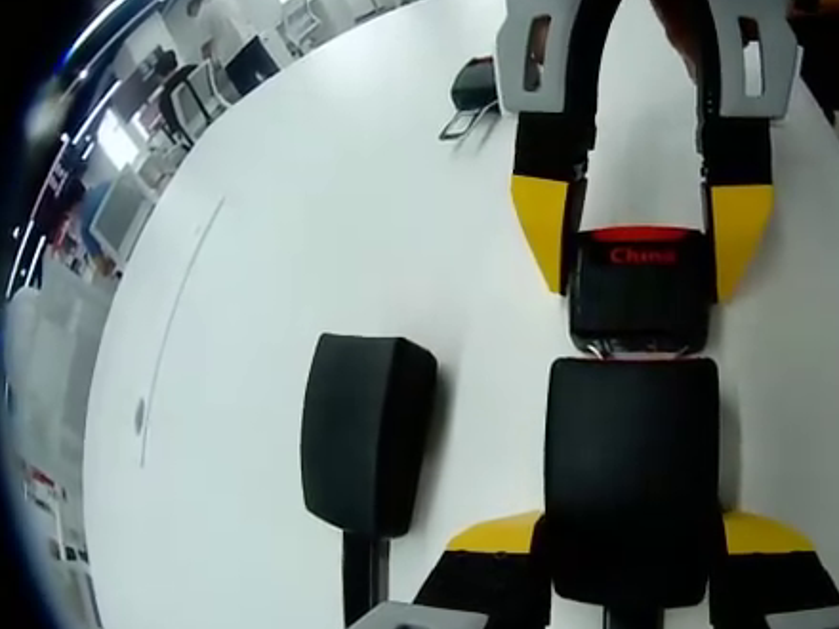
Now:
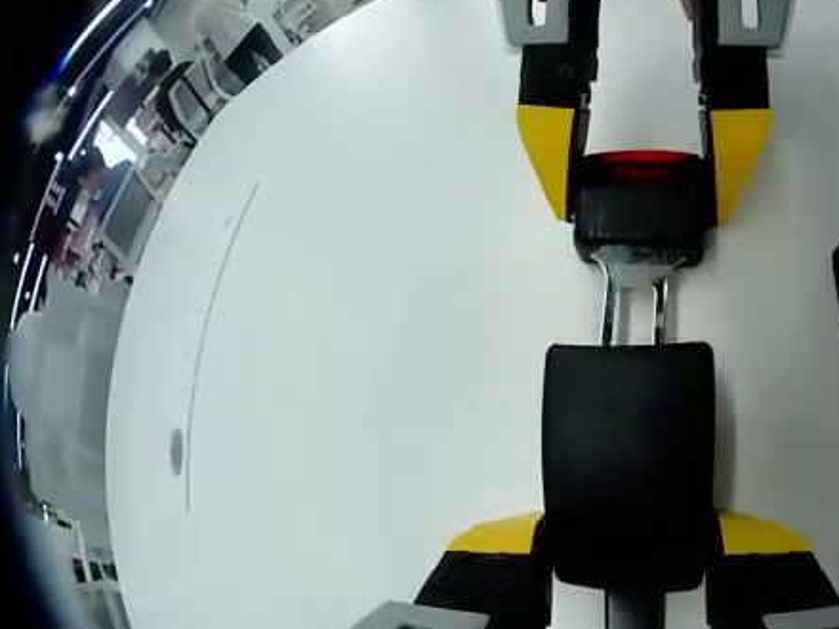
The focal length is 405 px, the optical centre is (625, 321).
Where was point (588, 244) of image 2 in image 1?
moved
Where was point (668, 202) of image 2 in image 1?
moved
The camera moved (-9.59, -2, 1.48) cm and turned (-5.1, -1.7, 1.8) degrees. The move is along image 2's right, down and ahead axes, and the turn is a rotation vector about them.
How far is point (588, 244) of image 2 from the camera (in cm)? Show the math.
Same point in image 1: it moved, so can't triangulate
Depth ≈ 14.2 cm
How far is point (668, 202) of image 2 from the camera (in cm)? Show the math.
Same point in image 1: it moved, so can't triangulate
Depth ≈ 14.0 cm
